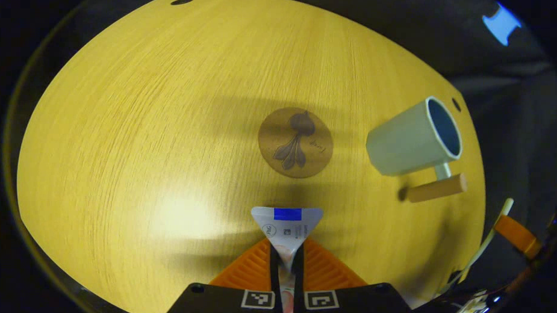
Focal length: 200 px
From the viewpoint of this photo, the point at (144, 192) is 15.3 centimetres away.
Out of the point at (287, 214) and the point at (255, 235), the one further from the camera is the point at (255, 235).
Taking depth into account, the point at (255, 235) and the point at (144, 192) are 11.9 centimetres apart.
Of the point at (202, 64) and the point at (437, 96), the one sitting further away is the point at (437, 96).
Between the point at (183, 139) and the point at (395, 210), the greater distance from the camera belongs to the point at (395, 210).
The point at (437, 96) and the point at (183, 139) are 58.9 centimetres apart.
